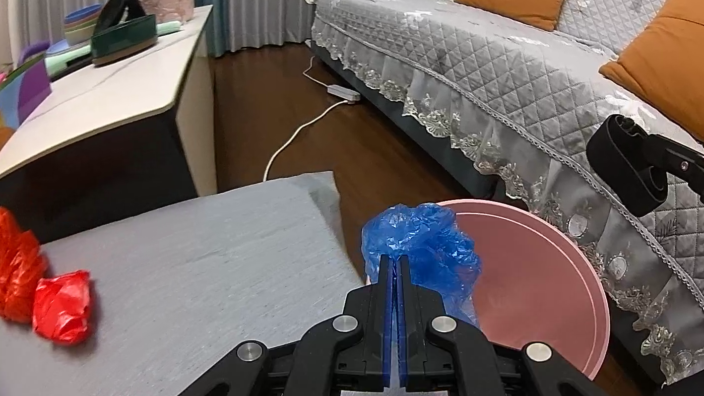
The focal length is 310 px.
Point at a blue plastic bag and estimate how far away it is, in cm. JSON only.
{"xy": [426, 234], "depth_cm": 13.0}
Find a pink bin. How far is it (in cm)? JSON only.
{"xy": [537, 290], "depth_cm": 35.2}
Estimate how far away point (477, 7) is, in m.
1.107
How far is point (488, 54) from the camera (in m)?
0.545
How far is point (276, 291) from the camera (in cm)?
19.6
